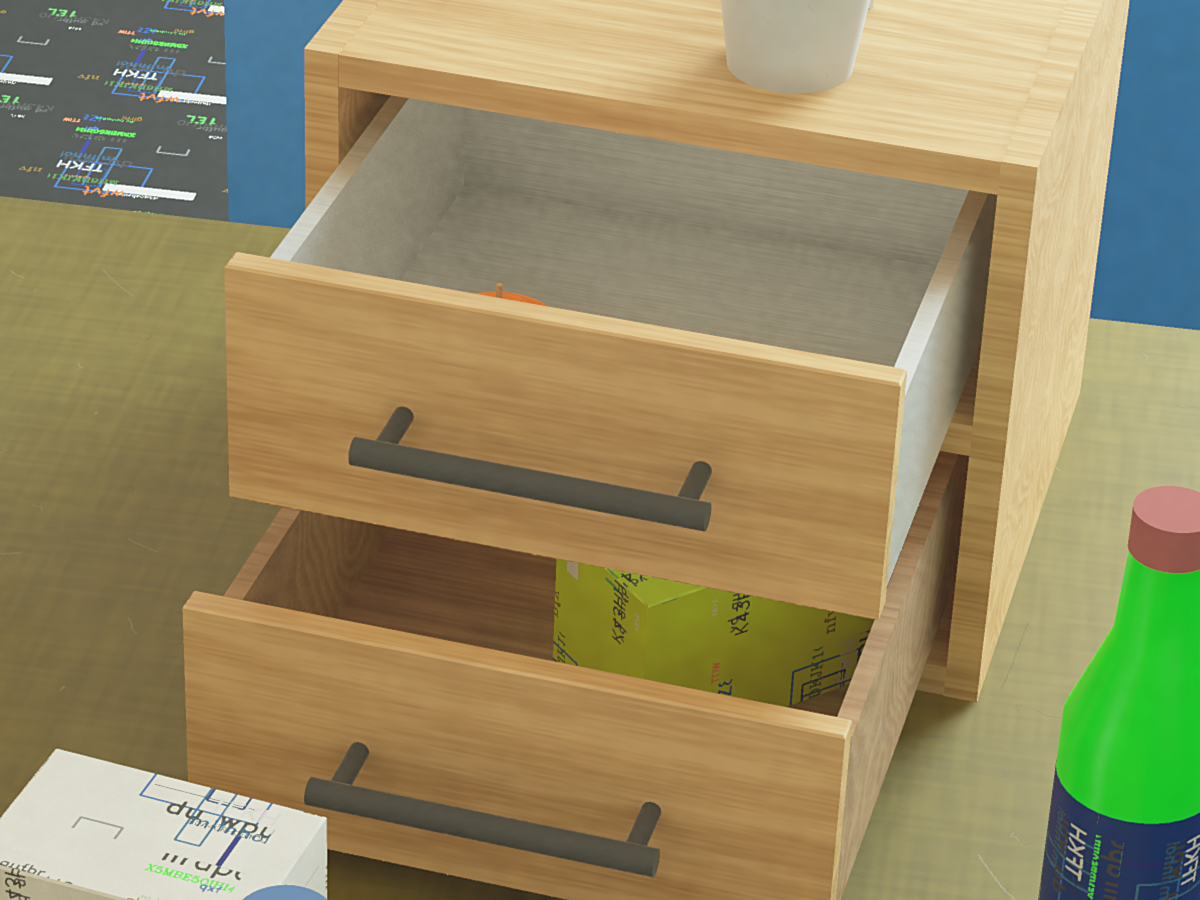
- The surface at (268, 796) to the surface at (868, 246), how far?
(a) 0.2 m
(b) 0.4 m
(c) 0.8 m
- (b)
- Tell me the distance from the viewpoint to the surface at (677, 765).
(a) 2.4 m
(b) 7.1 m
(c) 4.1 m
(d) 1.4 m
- (d)
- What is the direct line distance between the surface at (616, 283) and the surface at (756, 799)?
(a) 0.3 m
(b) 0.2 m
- (a)
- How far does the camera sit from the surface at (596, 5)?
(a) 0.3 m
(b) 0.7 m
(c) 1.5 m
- (c)
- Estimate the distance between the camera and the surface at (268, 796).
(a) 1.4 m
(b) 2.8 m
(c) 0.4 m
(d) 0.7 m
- (a)
